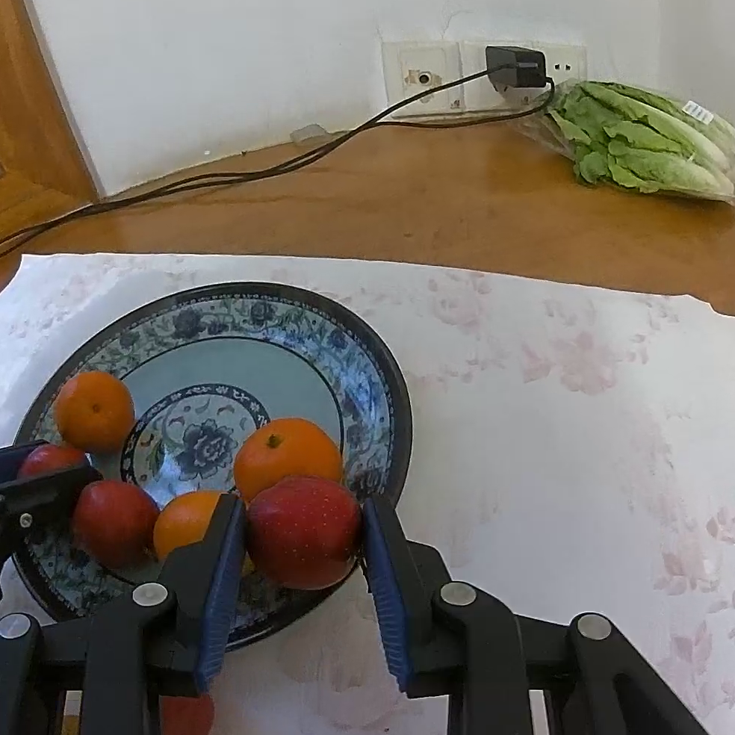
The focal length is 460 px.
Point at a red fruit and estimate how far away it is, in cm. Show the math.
Position in the image: (304, 523)
Edges: (249, 531), (358, 534)
Apparent size = sqrt((358 - 249)**2 + (534 - 531)**2) = 109 px
Real size ~ 2.7 cm
Depth = focal length * real size / apparent size = 460 * 2.7 / 109 = 11.4 cm
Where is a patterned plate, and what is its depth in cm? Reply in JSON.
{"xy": [213, 361], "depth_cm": 21.5}
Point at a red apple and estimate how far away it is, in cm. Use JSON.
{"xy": [46, 459], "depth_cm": 15.4}
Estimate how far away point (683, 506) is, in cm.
12.8
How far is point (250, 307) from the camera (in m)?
0.225
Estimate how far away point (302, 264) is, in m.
0.275
